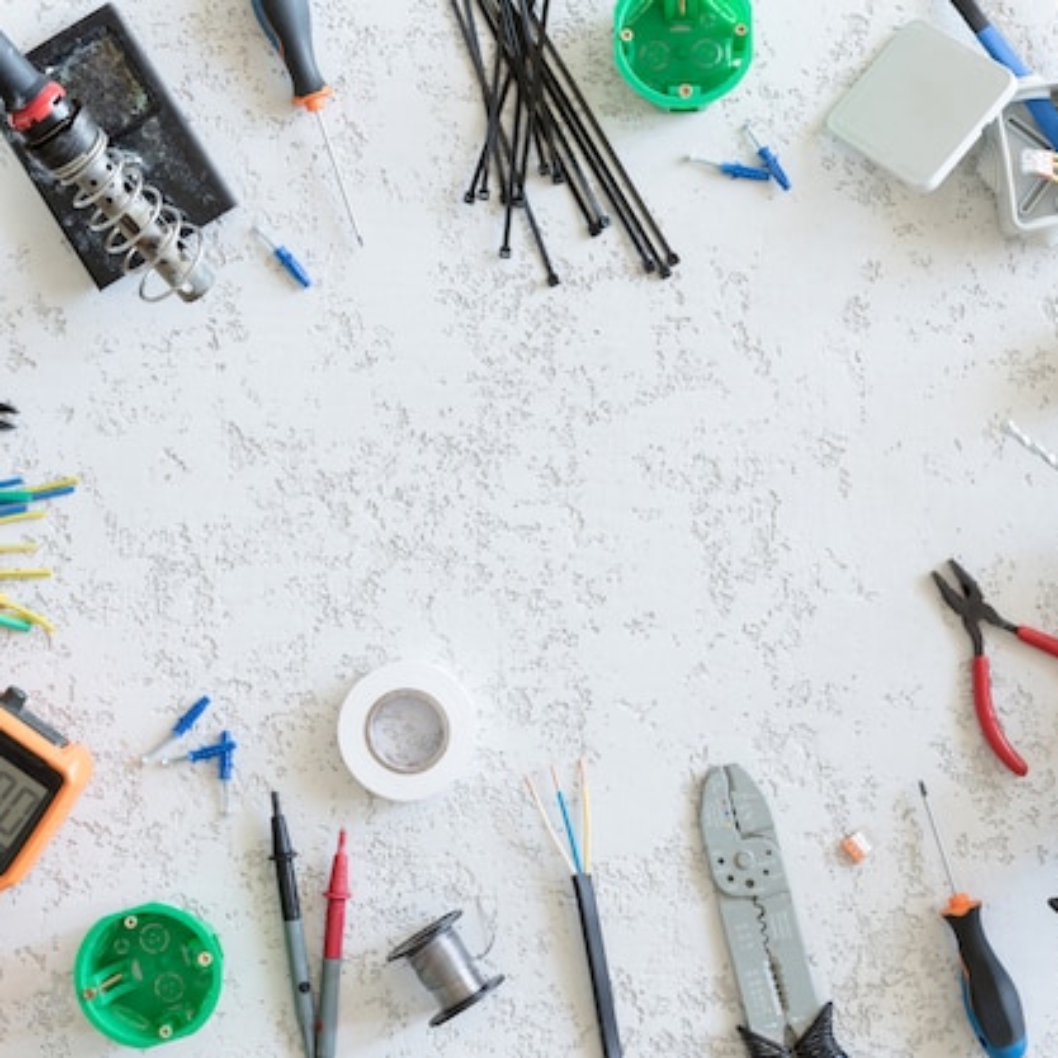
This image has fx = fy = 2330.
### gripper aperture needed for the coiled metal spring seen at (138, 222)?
~0.04 m

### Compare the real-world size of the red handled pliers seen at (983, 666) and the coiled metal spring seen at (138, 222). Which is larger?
the red handled pliers

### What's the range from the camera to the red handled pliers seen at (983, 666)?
~1.13 m

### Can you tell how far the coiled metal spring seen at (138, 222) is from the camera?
~1.10 m

